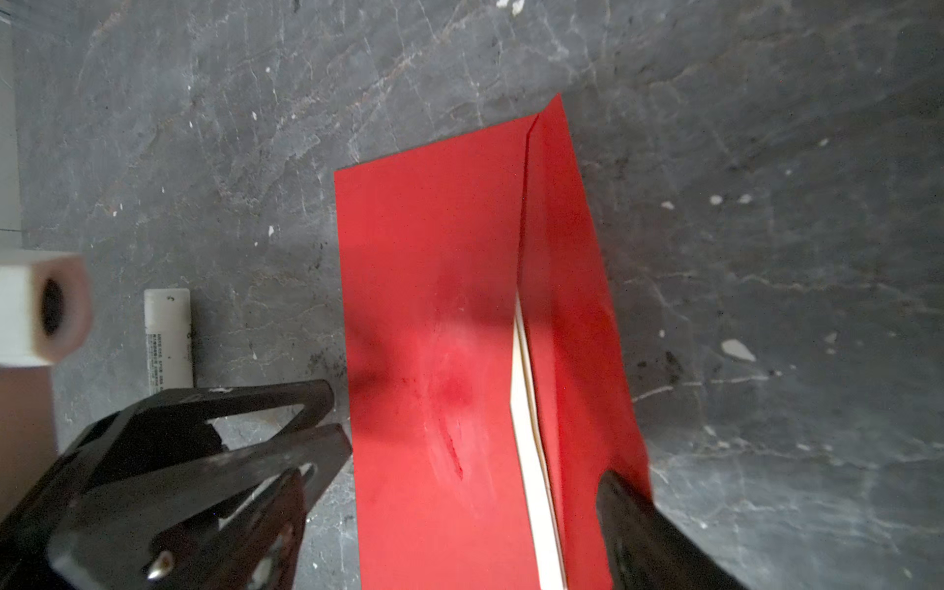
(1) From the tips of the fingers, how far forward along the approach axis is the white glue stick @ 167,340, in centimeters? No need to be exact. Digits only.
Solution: 13
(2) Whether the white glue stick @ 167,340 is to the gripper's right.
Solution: nope
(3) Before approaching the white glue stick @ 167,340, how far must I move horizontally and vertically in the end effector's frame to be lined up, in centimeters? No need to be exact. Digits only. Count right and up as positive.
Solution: -20, -4
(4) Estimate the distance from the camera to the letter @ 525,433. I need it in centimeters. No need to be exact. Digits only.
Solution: 14
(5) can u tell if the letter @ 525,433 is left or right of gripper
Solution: right
